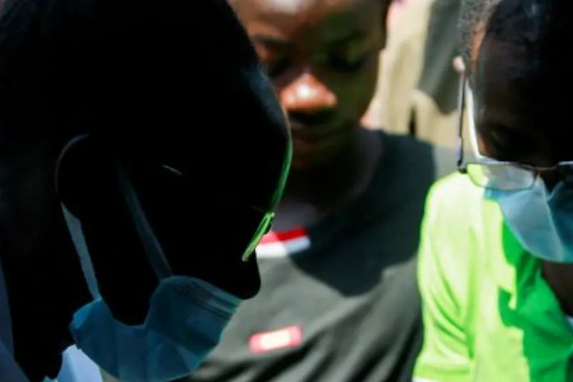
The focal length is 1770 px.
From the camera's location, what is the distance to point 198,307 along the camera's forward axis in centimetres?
226

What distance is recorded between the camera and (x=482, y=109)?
2787mm

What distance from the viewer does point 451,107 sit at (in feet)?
12.4

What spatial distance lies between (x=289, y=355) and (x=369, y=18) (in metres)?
0.69

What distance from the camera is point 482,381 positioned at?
2.80m

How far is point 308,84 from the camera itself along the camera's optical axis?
132 inches

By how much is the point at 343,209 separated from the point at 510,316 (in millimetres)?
602

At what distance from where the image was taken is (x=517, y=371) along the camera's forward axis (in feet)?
9.10

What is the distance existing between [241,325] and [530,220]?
28.4 inches

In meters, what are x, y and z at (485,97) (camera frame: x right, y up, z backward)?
(0.31, 0.15, -2.77)

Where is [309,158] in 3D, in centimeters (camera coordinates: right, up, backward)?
(4, 6, -337)

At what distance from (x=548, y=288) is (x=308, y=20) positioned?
827 mm

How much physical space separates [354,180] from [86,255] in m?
1.31

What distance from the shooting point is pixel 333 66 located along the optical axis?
3390mm

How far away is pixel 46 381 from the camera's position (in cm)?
219

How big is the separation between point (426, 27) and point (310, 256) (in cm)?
91

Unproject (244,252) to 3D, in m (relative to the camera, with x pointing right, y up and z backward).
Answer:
(-0.05, -0.08, -2.24)

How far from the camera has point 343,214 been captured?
3322 millimetres
